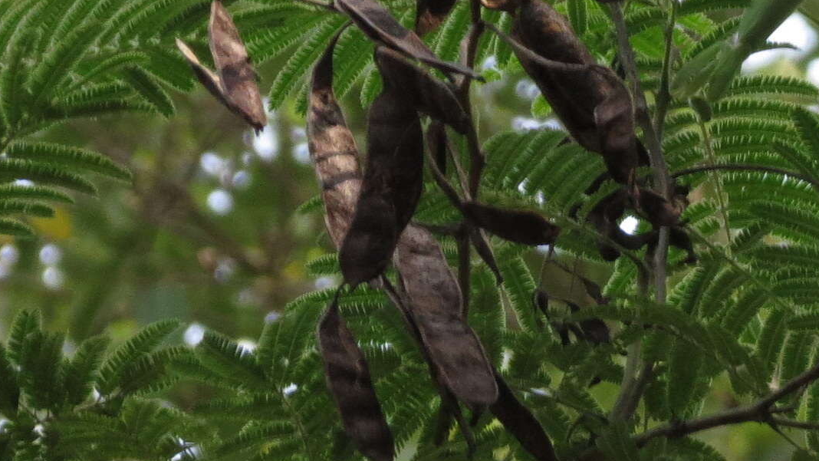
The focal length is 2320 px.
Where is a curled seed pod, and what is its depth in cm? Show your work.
Position in the image: (331, 149)
Edge pixels: (333, 38), (339, 247)
Size in the image = √((339 − 333)² + (247 − 38)²) = 209 px
Actual size ≈ 7.0 cm
Distance = focal length × actual size ÷ size in the image = 2320 × 7.0 ÷ 209 = 77.7 cm
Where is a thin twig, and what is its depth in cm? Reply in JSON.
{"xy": [472, 2], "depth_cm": 76.8}
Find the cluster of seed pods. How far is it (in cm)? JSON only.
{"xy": [435, 97], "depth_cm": 74.5}
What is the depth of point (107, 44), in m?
0.907
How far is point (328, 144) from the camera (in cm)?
78.6
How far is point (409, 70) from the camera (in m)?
0.747
